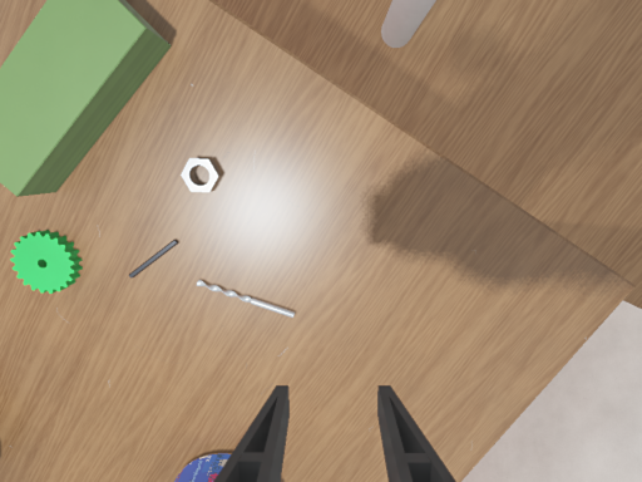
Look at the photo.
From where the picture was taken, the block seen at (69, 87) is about 18.1 centimeters away.
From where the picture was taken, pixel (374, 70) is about 103.7 centimeters away.
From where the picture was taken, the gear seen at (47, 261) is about 22.5 centimeters away.
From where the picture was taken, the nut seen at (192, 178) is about 21.4 centimeters away.
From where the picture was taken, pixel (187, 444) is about 26.5 centimeters away.
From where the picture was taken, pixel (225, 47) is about 20.3 centimeters away.
